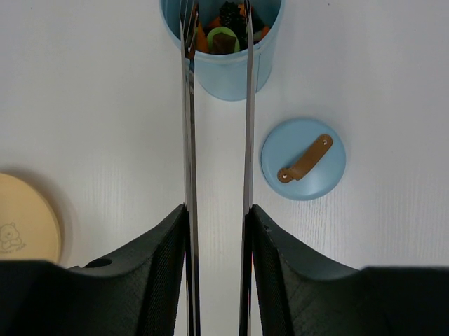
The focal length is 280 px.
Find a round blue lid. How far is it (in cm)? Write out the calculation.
Pixel: (303, 158)
Edges: (260, 158), (345, 158)
Size in pixels = 345 - 260 = 85 px
Actual size ≈ 10.6 cm
Distance from the camera = focal length * actual size / size in pixels = 280 * 10.6 / 85 = 34.9 cm
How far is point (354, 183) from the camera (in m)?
0.361
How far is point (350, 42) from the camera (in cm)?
35.9
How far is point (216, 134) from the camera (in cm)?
37.8
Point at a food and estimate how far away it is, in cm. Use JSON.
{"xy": [223, 38], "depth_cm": 28.5}
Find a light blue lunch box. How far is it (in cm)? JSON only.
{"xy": [223, 66], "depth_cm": 24.1}
